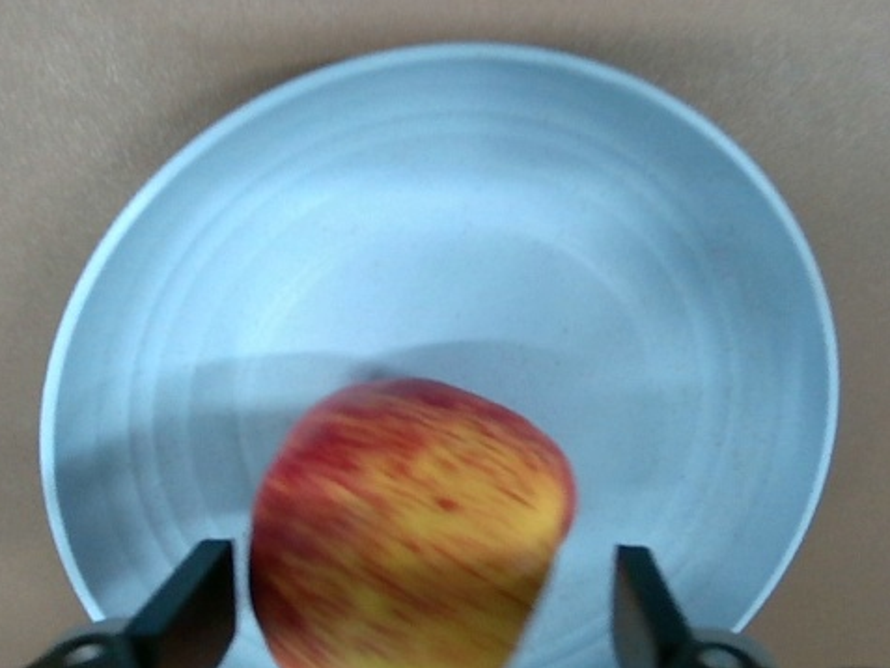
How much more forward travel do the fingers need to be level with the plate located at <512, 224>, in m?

0.030 m

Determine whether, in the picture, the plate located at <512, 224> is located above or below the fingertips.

Above

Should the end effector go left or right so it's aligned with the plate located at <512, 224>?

Right

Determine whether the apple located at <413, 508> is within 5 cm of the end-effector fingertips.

Yes

